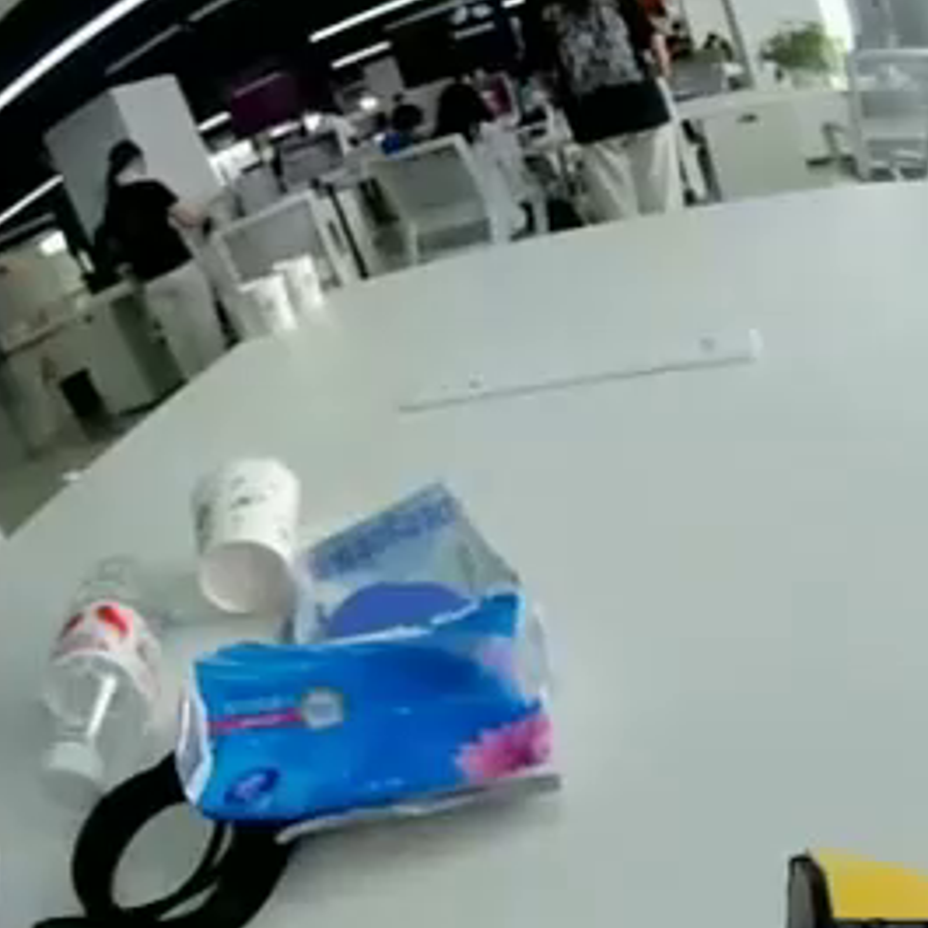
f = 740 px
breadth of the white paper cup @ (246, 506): 57 millimeters
